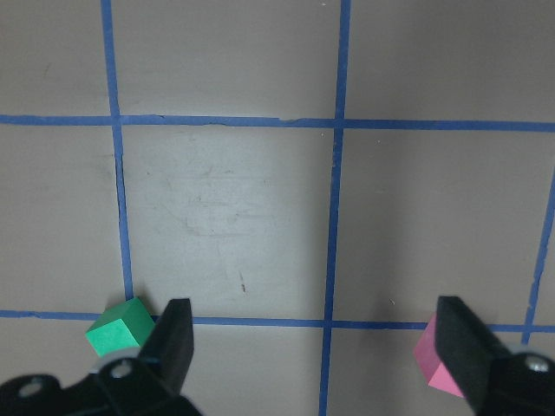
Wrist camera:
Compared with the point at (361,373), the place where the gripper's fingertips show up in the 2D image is higher.
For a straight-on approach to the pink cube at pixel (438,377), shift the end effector 15 cm to the right and 20 cm down.
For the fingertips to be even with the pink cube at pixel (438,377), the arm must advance 25 cm.
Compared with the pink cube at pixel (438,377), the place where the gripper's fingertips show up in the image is higher.
